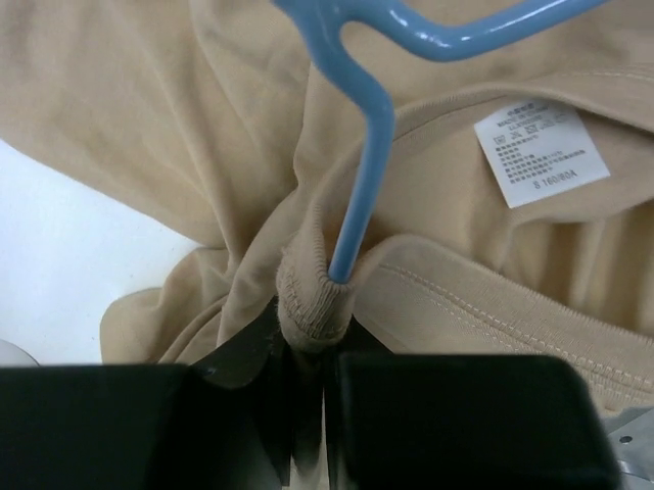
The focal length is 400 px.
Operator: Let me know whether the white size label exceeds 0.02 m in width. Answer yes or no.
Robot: yes
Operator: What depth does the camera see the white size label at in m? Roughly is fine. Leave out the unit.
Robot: 0.17
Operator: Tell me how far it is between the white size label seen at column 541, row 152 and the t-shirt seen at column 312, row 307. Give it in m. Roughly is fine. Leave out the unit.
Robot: 0.13
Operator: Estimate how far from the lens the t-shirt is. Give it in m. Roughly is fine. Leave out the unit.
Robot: 0.10
